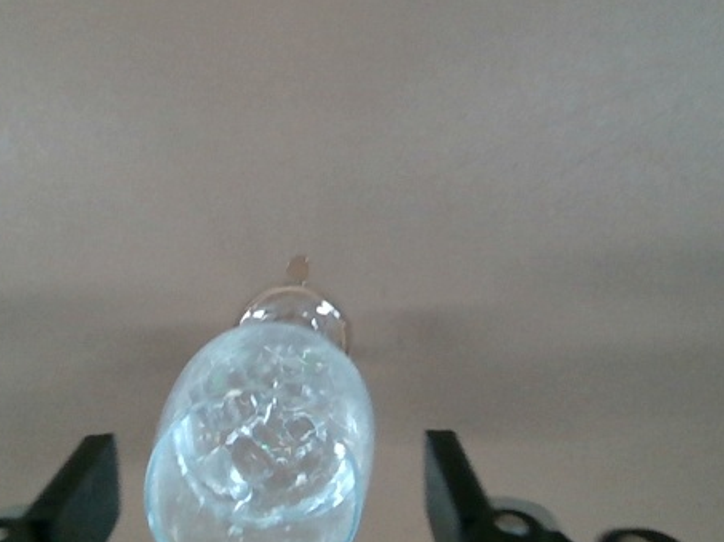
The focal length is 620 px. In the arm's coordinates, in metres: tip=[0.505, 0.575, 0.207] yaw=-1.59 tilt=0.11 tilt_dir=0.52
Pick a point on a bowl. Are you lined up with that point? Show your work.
Bowl: at (262, 482)
Where the gripper would land: (281, 417)
Gap right in the image ≈ -0.006 m
Gap up in the image ≈ -0.016 m
Image right, in the arm's axes = (cos(yaw), sin(yaw)) = (cos(-1.59), sin(-1.59)) = (-0.019, -1.000)
Image up, in the arm's axes = (-sin(yaw), cos(yaw)) = (1.000, -0.019)
Move = gap right · image right + gap up · image up = -0.006 · (-0.019, -1.000) + (-0.016) · (1.000, -0.019) = (-0.016, 0.006) m
Goal = tip + move = (0.505, 0.575) + (-0.016, 0.006) = (0.489, 0.581) m
Length of the move = √((-0.016)² + 0.006²) = 0.017 m
Lined up (within 0.02 m)? 0.017 < 0.02, so yes
